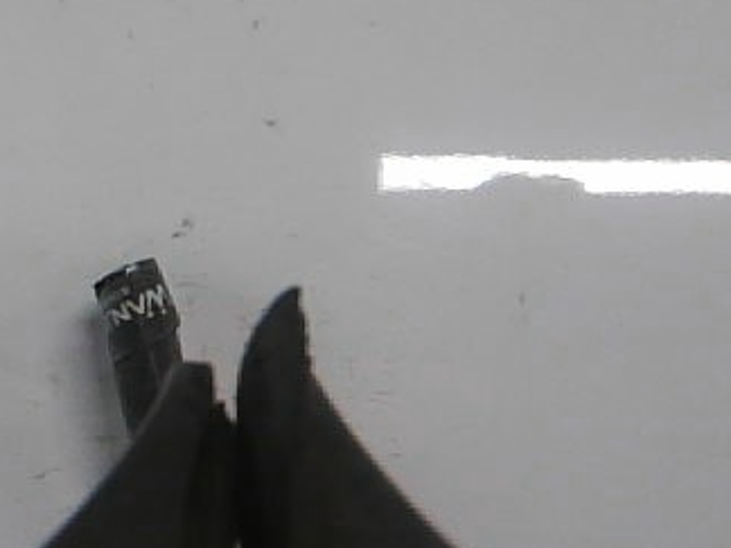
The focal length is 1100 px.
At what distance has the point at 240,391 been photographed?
0.120 meters

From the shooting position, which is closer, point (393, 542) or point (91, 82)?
point (393, 542)

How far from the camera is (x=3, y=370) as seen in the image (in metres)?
0.328

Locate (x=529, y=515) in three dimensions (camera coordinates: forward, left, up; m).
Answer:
(0.336, -0.047, -0.069)

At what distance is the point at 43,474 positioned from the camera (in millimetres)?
329

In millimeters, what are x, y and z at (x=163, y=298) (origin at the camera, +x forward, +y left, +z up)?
(306, 56, -7)

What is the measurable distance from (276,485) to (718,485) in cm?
26.6

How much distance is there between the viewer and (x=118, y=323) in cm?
30.1

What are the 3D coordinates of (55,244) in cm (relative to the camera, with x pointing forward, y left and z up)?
(32.8, 9.4, 0.9)

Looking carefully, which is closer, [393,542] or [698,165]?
[393,542]

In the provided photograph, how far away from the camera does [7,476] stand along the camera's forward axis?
0.329 m

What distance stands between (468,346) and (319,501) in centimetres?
24.7

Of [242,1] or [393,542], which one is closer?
[393,542]

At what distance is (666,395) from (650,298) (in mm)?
28

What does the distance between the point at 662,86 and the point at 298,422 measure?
262mm

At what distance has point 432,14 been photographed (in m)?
0.331

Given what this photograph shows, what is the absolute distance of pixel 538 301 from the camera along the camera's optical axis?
33.5 cm

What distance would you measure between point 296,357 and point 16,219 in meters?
0.239

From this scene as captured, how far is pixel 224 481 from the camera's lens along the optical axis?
0.360ft

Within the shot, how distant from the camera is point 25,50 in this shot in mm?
325
